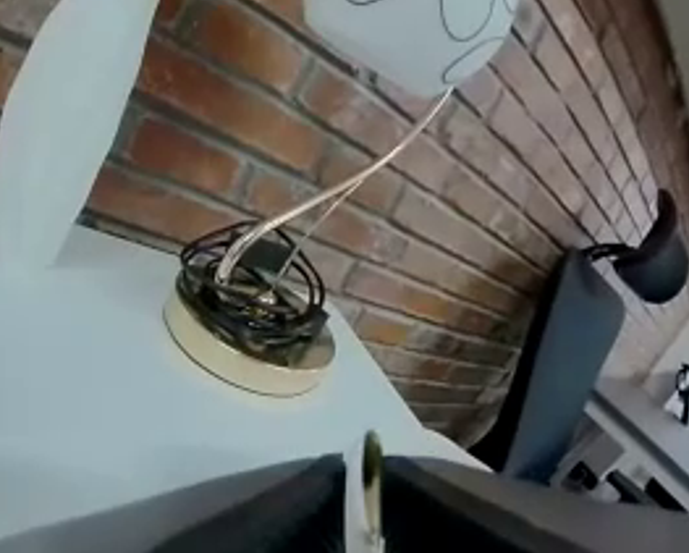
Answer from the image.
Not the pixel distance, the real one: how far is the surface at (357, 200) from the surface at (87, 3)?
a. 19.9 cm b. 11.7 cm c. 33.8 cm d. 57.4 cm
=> c.
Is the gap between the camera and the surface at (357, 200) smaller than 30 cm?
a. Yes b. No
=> b.
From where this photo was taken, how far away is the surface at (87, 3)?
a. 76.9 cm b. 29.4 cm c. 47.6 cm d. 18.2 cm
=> d.
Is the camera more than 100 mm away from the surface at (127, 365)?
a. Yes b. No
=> a.
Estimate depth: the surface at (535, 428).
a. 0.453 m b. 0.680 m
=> b.
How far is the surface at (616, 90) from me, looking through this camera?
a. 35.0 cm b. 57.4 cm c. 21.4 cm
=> b.
